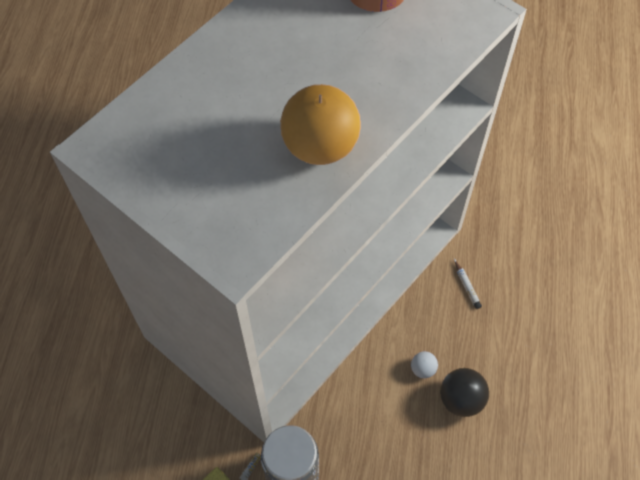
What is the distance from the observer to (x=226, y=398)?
1.19 meters

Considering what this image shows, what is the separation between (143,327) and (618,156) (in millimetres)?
854

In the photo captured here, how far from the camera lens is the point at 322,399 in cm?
126.9

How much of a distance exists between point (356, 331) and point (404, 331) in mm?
76

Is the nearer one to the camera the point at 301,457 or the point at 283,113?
the point at 283,113

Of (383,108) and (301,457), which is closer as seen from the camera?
(383,108)

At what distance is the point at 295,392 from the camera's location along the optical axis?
1.26 m

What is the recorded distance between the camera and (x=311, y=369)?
50.33 inches

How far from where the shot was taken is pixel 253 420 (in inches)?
45.94

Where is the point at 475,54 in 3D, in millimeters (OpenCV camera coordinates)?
(169, -201, 920)

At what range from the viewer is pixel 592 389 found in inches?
50.18

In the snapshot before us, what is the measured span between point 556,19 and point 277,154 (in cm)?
96.4

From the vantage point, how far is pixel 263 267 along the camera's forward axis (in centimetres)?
80.0

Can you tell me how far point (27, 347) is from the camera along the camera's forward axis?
1310 mm

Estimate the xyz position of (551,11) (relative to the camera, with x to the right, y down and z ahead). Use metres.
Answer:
(0.444, -0.439, 1.626)

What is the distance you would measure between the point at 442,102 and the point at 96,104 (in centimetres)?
71.0

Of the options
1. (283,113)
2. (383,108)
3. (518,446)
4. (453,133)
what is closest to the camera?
(283,113)
